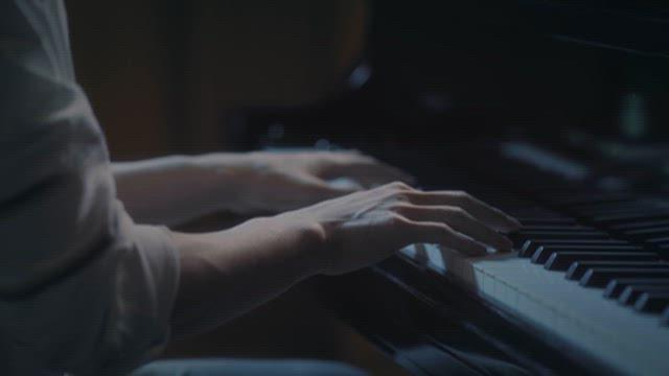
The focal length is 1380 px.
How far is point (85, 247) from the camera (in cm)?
92.3
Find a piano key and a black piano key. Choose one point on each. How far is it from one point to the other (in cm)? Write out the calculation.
Piano key: pixel (552, 249), depth ≈ 106.3 cm
Black piano key: pixel (594, 256), depth ≈ 104.9 cm
Offset across the image ≈ 3.0 cm
Depth offset = 106.3 - 104.9 = 1.4 cm
Total distance = sqrt(offset across the image^2 + depth offset^2) = sqrt(3.0^2 + 1.4^2) = 3.3 cm
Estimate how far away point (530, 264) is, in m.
1.05
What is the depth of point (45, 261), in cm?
91.6
